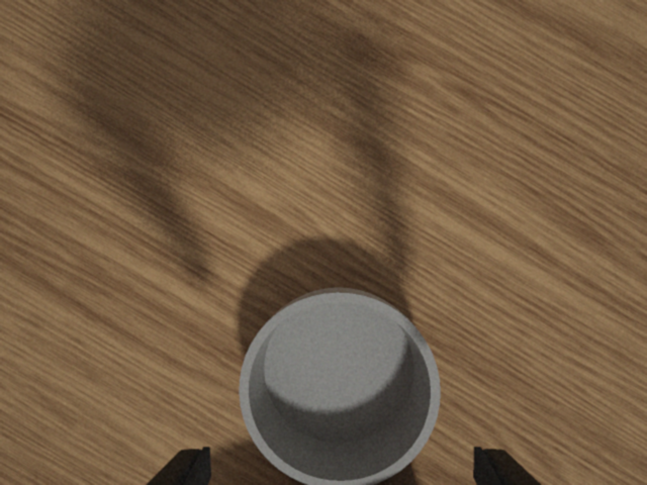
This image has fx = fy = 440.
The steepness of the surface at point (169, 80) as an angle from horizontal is 0°.
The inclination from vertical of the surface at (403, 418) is 7°.
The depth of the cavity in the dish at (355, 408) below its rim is 1 inch.
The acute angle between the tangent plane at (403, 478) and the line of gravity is 0°.
